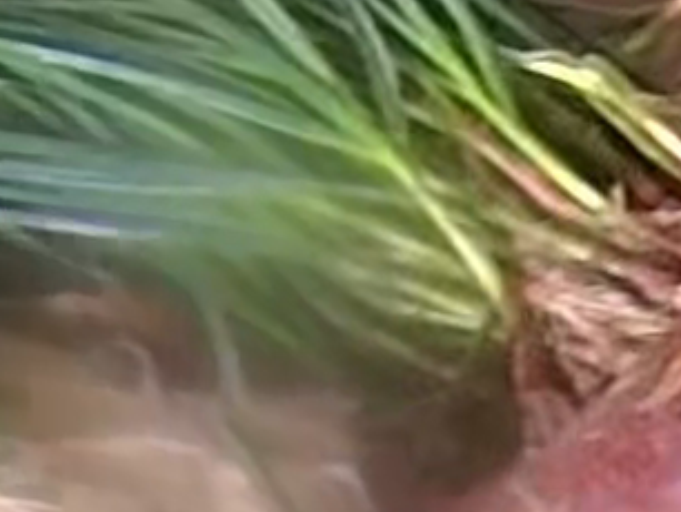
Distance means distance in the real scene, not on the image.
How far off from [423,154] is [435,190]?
24mm

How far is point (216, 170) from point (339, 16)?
12.3 centimetres

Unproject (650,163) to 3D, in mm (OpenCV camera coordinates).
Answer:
(157, -47, 854)

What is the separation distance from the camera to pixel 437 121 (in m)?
0.870

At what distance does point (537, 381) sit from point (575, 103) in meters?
0.166

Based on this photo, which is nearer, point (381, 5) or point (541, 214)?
point (541, 214)

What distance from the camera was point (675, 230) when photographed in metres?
0.827

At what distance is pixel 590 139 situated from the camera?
864 millimetres

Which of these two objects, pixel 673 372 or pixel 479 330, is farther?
pixel 479 330

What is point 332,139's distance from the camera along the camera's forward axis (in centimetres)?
87.2

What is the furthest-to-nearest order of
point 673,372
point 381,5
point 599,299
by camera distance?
1. point 381,5
2. point 599,299
3. point 673,372

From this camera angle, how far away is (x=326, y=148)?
86.6 centimetres

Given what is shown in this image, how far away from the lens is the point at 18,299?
0.868 metres

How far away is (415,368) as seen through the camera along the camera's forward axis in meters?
0.830

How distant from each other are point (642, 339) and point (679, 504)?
0.259 metres

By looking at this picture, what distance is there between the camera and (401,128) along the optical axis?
872 millimetres

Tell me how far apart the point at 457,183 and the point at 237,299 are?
0.404 feet

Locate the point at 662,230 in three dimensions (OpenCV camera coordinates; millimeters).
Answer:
(157, -13, 827)

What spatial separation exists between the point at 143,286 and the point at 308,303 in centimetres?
8.3

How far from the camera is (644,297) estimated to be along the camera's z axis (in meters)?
0.792

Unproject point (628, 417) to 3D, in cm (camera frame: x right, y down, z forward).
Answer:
(9.7, 5.4, 56.8)

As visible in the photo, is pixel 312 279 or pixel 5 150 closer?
pixel 312 279

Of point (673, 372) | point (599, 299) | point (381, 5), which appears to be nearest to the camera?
point (673, 372)
